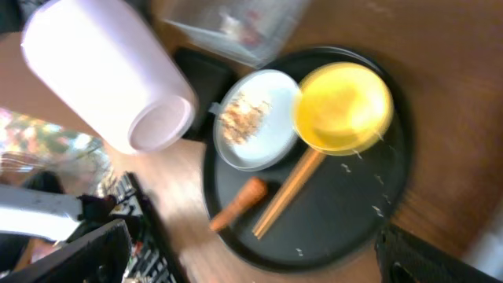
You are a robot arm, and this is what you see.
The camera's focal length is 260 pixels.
What's the horizontal offset of the bowl at <343, 106> from the tool tip in this view (millimetres)? Reply in plain English. Answer: It's 135mm right.
does the tool need to go right to center on the shallow black tray at <331, 221>
Yes or no? Answer: yes
Robot, how far forward along the approach axis is the bowl at <343, 106> from your fingertips (millimetres)? Reply in plain English. Answer: I'd say 290mm.
How far to go forward till I'm level with the shallow black tray at <331, 221> (millimetres)? Reply in plain English. Answer: It's 195mm.
